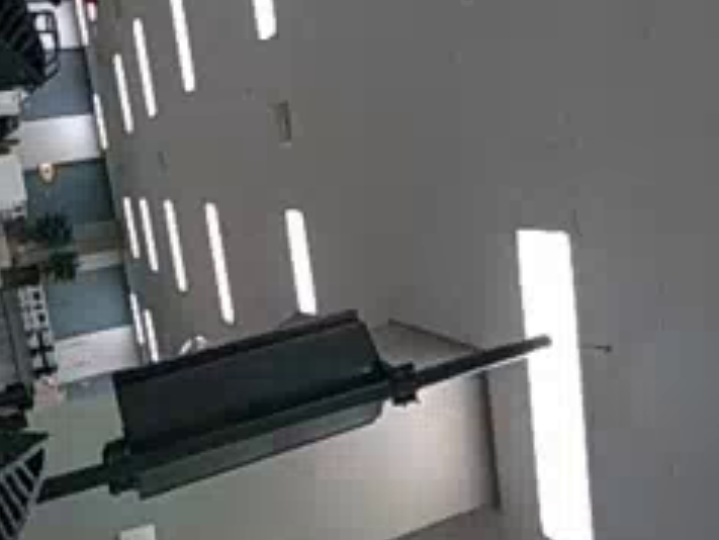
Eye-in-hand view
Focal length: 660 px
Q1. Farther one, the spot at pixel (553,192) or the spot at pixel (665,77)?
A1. the spot at pixel (553,192)

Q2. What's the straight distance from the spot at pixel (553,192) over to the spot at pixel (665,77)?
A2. ~1.9 ft

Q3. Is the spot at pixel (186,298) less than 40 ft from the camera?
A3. yes

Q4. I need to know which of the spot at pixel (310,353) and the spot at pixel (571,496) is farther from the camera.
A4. the spot at pixel (571,496)

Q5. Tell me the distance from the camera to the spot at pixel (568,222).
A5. ~7.4 ft

